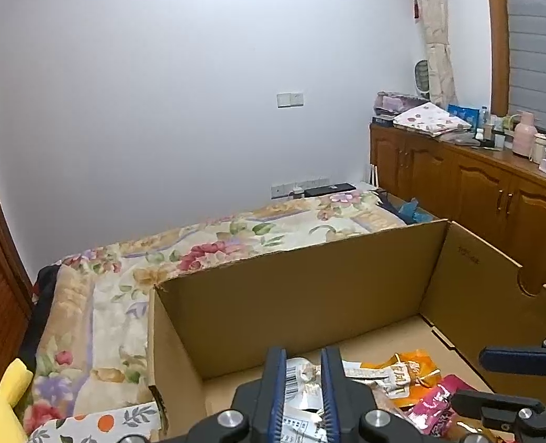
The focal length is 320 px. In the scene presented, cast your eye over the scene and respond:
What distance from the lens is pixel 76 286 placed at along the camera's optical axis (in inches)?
32.22

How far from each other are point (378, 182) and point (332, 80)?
79.0 centimetres

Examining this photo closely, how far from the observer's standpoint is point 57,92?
143.3 cm

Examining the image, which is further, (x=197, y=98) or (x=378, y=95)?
(x=378, y=95)

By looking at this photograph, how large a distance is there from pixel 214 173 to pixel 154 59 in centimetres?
80.7

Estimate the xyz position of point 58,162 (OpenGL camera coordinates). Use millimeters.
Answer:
(-1272, 398, -1585)

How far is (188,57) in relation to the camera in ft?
5.368

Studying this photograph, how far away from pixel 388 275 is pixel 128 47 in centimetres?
184.0

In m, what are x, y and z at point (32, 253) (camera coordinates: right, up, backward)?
(-1.604, -0.131, -1.696)

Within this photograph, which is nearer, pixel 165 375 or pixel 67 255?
pixel 165 375

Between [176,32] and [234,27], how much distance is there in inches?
13.21

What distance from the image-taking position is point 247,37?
168.8cm

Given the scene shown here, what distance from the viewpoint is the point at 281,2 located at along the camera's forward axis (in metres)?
1.647

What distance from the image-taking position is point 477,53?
1479 mm

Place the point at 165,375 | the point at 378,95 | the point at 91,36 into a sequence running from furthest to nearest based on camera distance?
the point at 378,95 > the point at 91,36 > the point at 165,375

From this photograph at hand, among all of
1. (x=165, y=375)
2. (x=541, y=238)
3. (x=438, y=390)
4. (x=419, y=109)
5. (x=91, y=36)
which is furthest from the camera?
(x=419, y=109)

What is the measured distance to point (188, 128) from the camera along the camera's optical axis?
180.1cm

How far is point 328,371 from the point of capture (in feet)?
0.319

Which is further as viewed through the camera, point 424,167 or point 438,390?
point 424,167

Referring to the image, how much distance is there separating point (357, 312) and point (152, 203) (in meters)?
1.789

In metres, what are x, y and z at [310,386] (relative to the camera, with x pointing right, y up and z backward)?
(0.032, -0.148, -0.262)

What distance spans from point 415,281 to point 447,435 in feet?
0.581

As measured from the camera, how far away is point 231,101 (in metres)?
1.818
